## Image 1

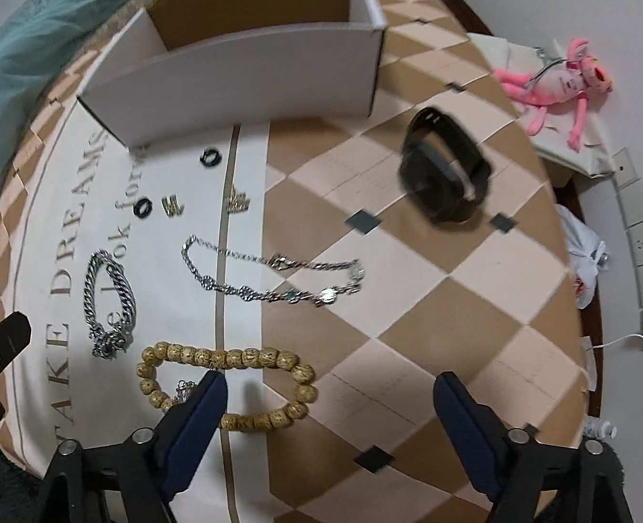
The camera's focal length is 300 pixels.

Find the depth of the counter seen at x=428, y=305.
0.138 m.
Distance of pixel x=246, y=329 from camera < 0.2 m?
Yep.
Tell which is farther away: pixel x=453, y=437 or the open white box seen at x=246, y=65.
The open white box seen at x=246, y=65.
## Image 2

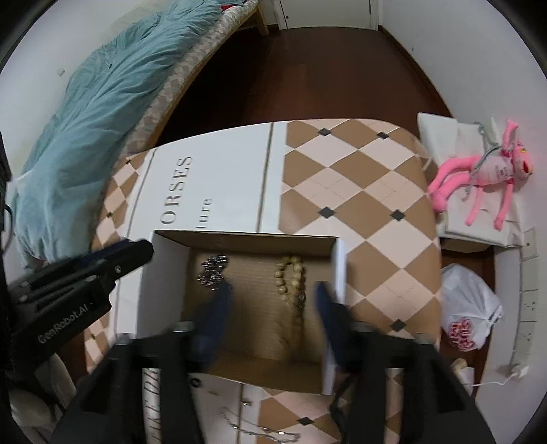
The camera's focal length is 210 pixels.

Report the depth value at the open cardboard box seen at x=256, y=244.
0.195 m.
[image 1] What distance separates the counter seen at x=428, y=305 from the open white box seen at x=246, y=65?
0.155 m.
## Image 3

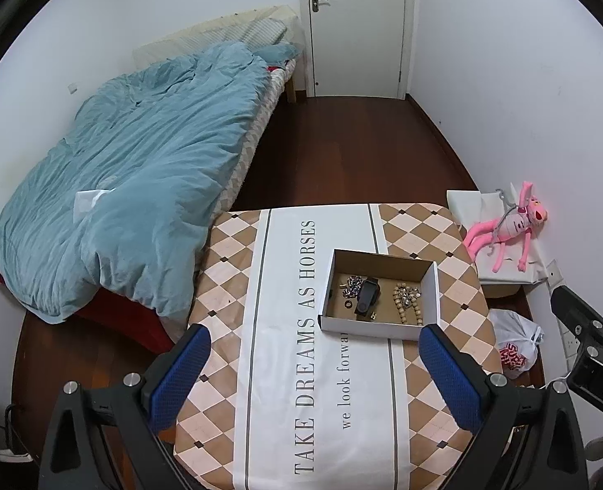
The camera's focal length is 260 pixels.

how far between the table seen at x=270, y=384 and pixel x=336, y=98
2.366 m.
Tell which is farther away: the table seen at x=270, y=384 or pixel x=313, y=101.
Pixel x=313, y=101.
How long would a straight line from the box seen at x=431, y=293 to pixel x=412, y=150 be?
1.406 m.
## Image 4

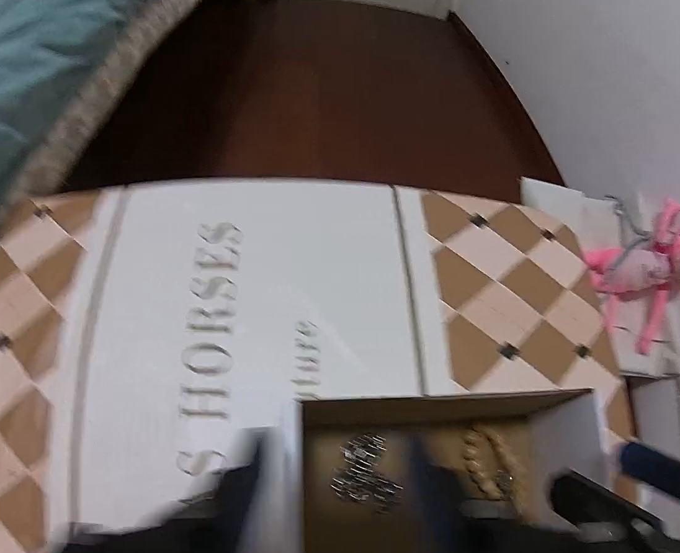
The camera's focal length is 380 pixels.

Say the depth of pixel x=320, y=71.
1.211 m.
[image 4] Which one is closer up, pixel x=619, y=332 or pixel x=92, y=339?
Pixel x=92, y=339.
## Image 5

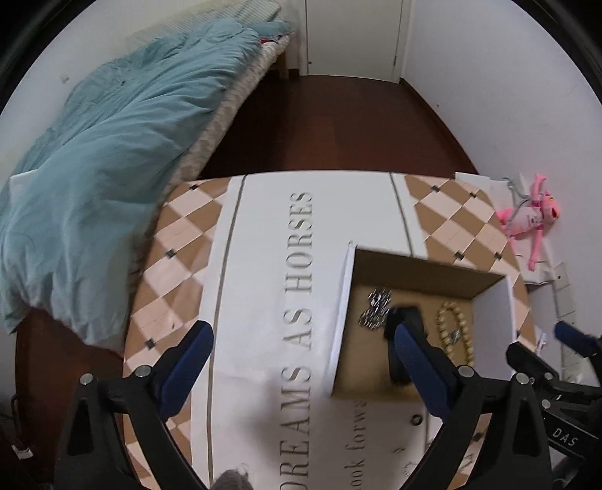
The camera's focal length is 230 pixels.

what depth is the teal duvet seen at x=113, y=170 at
0.204 m.
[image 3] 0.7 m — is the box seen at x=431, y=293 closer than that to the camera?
Yep.
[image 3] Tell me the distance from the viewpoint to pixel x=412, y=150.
1.472 m.
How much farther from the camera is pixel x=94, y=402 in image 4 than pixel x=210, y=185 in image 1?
0.029 m.
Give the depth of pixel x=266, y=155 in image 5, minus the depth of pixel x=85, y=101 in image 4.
0.674 m.
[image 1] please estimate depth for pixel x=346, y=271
0.146 m.
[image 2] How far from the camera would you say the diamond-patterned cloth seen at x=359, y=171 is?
0.231 m.
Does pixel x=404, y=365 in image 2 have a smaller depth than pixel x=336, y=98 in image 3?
Yep.
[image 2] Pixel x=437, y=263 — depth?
0.178 m.
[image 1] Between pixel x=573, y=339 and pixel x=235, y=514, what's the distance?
0.216 m.
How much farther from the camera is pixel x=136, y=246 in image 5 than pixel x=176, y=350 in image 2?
0.191 m.
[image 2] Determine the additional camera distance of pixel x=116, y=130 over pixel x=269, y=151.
0.066 m.
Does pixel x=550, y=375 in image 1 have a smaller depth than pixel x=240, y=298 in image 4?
Yep.
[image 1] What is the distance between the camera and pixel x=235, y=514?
0.110 m.
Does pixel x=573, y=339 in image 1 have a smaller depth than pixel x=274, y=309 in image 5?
Yep.
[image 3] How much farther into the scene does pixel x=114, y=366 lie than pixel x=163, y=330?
0.292 m.
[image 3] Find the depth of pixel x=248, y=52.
1.137 m.
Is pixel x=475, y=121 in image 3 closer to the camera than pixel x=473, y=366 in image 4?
Nope.
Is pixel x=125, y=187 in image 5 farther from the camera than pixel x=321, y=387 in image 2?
Yep.
